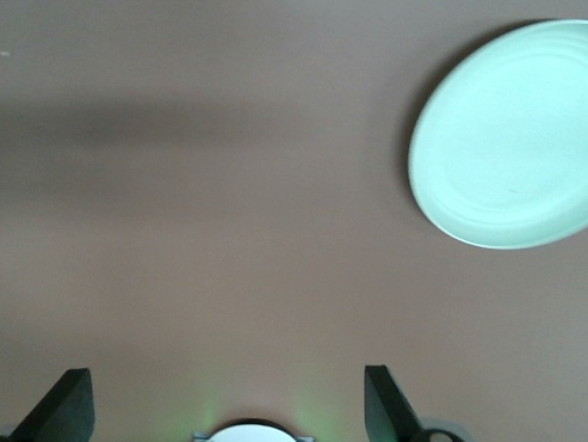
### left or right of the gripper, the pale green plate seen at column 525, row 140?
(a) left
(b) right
(b) right

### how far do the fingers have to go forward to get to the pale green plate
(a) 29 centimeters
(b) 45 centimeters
(a) 29 centimeters

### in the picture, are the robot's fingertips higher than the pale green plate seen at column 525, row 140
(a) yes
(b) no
(b) no

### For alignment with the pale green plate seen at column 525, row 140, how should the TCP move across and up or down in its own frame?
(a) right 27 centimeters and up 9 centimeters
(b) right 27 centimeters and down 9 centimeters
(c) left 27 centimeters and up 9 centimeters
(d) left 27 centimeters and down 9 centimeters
(a) right 27 centimeters and up 9 centimeters

